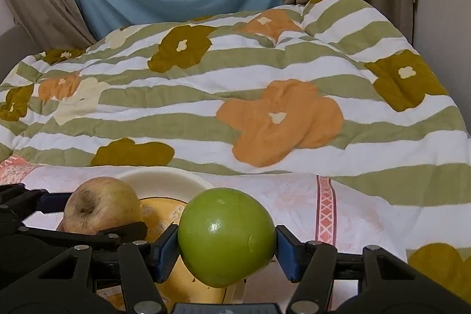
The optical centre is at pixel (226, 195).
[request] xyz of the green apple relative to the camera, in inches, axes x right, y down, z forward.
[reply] [0.0, 1.2, 4.5]
